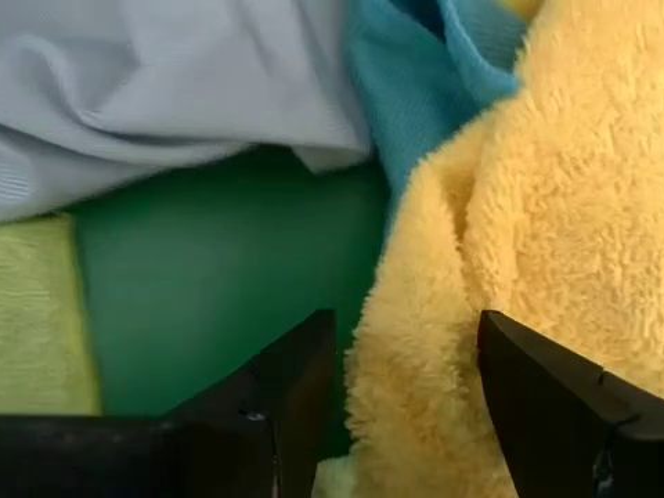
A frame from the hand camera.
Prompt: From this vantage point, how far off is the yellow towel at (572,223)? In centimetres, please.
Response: It's 11.1 centimetres away.

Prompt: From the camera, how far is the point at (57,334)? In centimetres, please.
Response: About 13.2 centimetres.

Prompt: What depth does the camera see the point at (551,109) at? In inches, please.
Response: 4.4 inches or so.

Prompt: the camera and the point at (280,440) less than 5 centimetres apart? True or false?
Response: false

